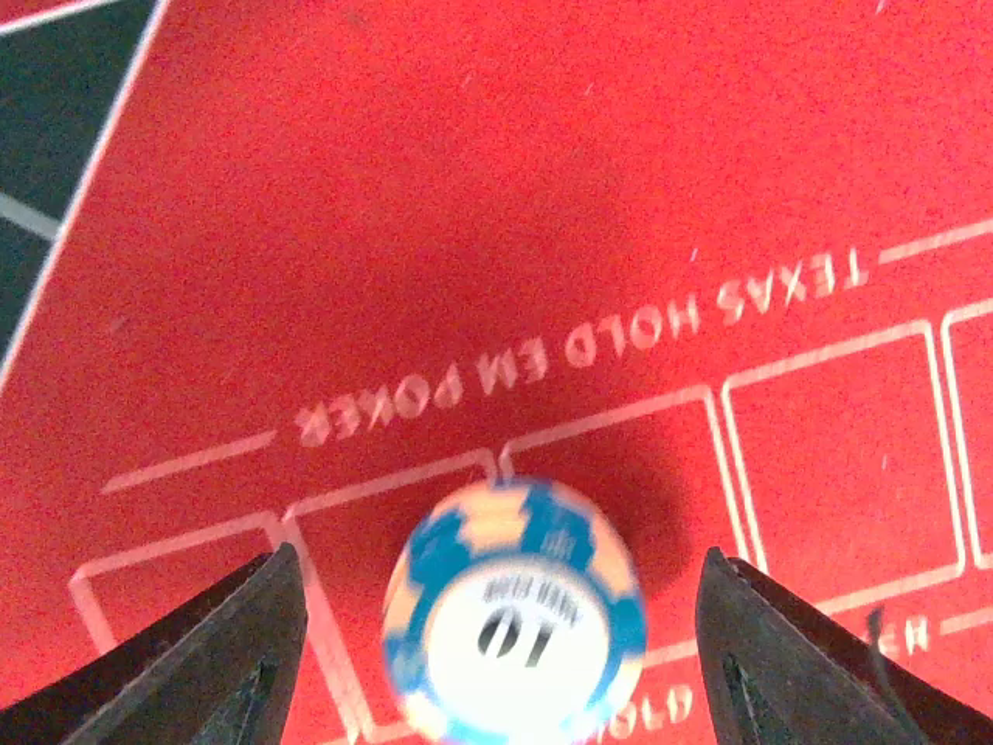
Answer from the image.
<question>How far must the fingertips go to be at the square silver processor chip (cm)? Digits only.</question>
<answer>no square silver processor chip in this image</answer>
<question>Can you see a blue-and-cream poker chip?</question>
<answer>yes</answer>
